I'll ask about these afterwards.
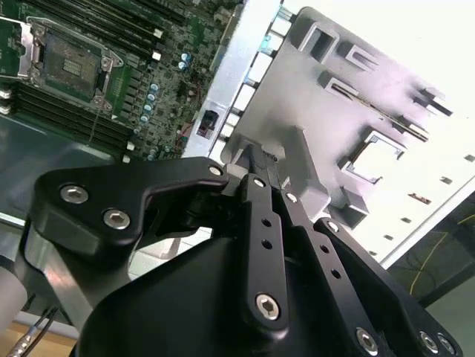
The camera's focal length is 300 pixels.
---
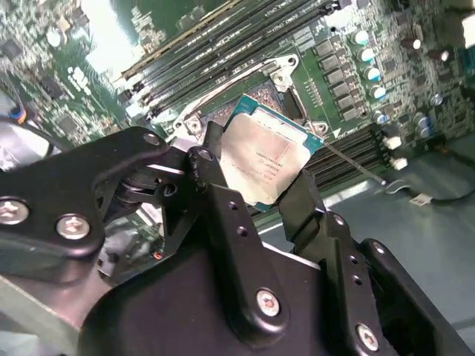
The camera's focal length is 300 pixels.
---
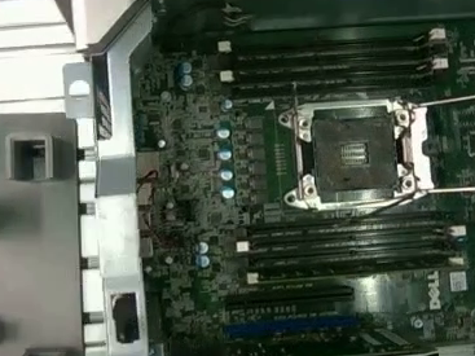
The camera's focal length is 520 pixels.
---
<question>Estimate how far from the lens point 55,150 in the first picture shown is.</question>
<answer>34.8 centimeters</answer>
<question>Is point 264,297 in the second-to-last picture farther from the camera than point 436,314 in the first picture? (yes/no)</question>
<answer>No</answer>
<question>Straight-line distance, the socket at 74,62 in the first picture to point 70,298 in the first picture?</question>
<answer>32.7 centimeters</answer>
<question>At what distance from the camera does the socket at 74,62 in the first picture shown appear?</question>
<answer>32.1 centimeters</answer>
